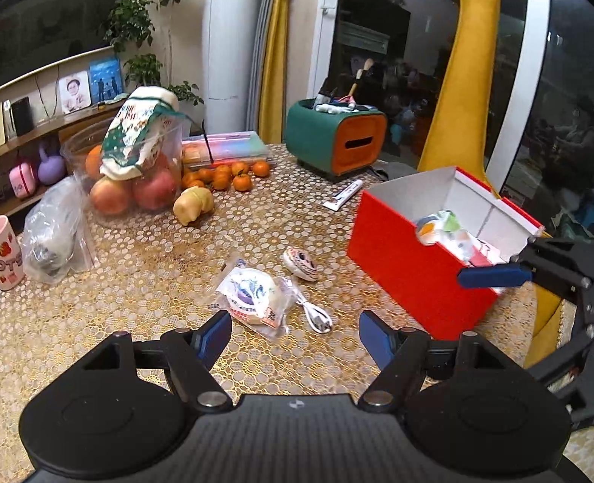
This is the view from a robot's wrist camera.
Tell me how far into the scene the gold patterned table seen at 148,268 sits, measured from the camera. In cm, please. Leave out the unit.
35.3
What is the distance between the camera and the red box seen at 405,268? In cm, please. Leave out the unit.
32.1
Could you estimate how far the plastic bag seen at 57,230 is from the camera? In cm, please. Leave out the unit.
29.7
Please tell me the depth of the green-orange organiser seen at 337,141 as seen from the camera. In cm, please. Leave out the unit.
50.7
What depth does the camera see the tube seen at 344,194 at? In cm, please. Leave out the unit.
52.3
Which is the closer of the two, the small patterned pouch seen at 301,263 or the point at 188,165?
small patterned pouch seen at 301,263
